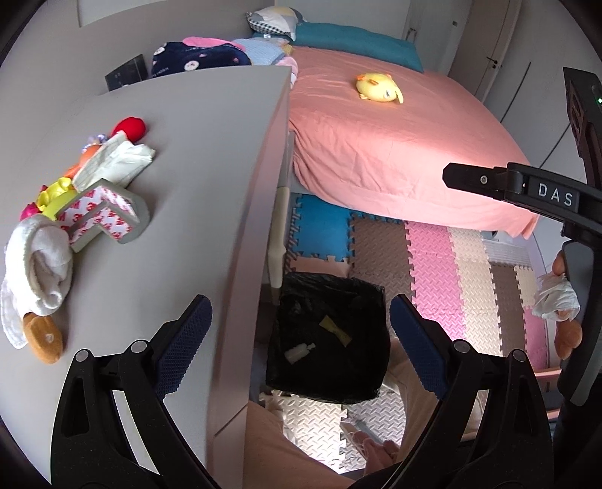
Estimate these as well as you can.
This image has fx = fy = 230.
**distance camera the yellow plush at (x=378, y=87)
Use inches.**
31.4

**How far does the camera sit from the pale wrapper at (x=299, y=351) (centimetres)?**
73.8

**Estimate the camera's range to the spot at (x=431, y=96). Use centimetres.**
102.5

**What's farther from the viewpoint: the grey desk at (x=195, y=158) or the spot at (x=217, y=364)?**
grey desk at (x=195, y=158)

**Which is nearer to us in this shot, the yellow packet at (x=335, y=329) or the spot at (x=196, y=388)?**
spot at (x=196, y=388)

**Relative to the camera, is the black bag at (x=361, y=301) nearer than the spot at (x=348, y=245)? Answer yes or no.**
Yes

